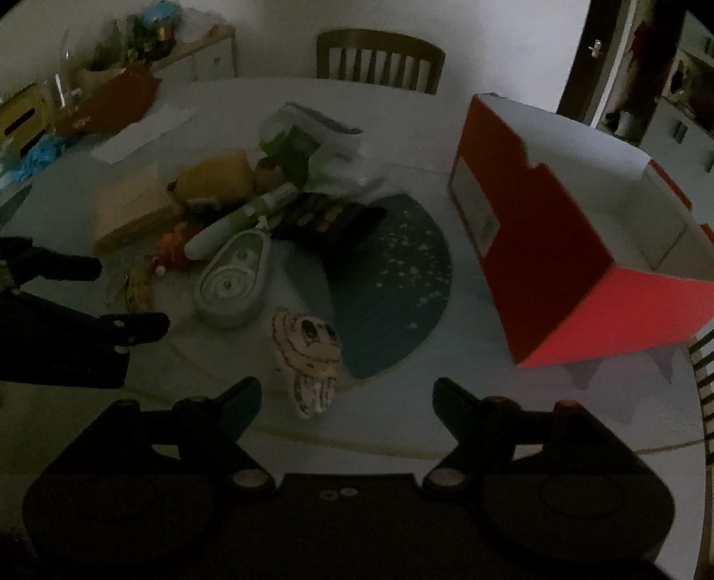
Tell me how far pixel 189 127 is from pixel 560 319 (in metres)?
0.487

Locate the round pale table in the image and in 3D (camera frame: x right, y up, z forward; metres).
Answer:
[402, 428], at (0.030, -0.071, 0.182)

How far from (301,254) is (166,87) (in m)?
0.611

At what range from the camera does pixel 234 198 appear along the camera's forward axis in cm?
26.0

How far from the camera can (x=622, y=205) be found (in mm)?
323

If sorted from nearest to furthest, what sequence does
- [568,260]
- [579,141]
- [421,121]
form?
[568,260] → [579,141] → [421,121]

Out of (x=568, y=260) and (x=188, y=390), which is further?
(x=188, y=390)

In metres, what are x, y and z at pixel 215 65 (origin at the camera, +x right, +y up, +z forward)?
(-0.469, 0.828, 0.858)

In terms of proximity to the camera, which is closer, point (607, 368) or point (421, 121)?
point (607, 368)

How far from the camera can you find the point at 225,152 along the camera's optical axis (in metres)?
0.341

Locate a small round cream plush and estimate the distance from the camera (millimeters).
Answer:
(308, 353), 168 millimeters

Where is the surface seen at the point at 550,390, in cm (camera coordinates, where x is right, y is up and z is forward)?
(14.1, -6.0, 20.0)

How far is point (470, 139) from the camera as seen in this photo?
0.253m

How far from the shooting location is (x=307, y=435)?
6.94 inches

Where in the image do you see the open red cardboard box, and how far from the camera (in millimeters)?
(562,250), 156 millimeters

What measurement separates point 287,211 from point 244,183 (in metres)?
0.045

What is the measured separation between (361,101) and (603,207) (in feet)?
1.277

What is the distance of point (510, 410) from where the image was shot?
87mm

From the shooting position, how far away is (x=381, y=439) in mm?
178

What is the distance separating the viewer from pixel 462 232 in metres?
0.284
